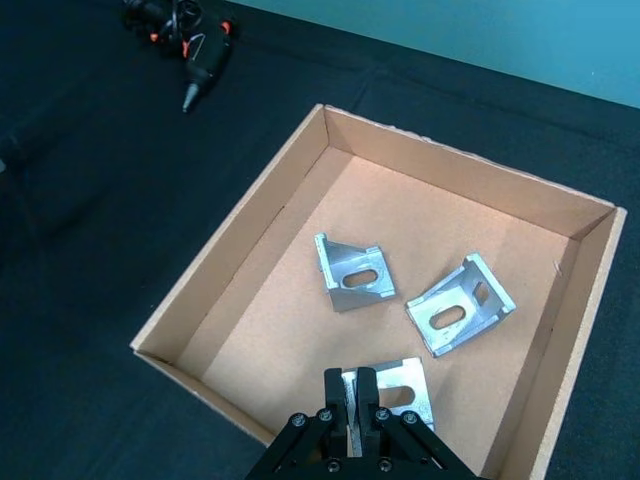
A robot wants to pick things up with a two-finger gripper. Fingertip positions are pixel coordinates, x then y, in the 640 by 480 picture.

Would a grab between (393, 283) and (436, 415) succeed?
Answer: No

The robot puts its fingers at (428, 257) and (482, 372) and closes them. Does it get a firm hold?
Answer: Yes

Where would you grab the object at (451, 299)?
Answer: [[441, 265], [493, 351]]

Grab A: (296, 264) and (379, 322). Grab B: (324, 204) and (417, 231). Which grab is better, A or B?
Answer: A

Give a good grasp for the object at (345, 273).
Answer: [[331, 225], [363, 335]]

